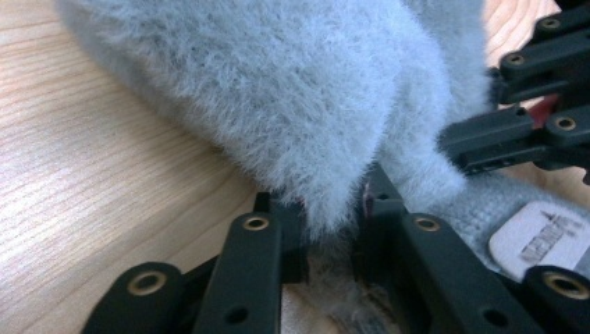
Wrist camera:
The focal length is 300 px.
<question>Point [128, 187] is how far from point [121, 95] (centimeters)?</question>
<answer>3.5 centimeters</answer>
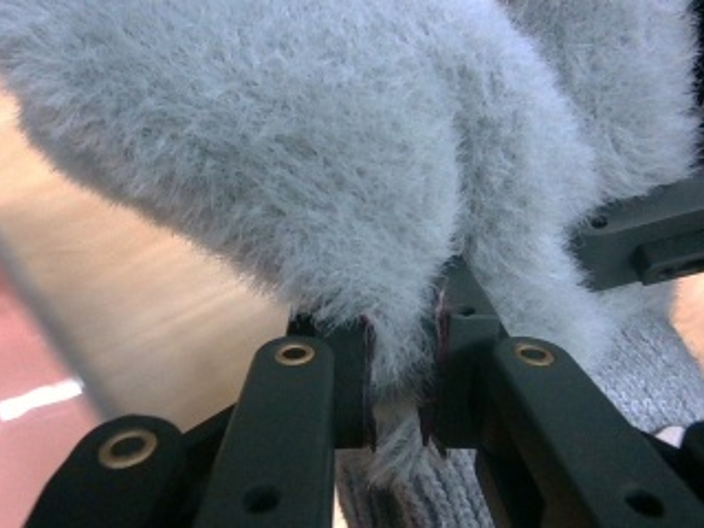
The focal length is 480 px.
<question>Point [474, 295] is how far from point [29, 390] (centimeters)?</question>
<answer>25.1 centimeters</answer>
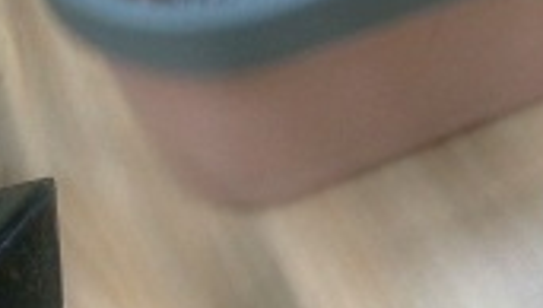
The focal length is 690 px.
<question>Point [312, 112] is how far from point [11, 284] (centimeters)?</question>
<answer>8.6 centimeters</answer>
